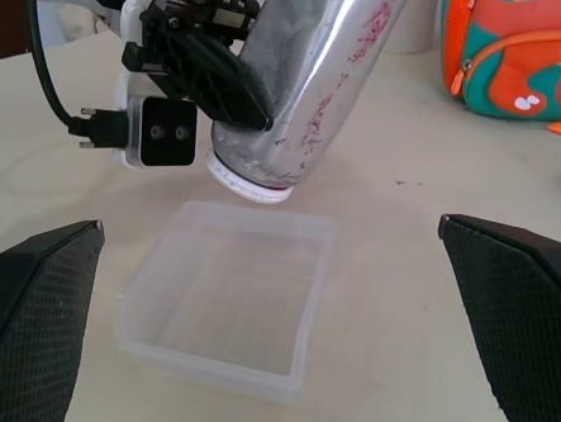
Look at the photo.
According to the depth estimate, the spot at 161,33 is 23.9 centimetres from the camera.
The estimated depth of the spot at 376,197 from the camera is 40.2 centimetres.
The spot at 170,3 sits 24.2 centimetres from the camera.
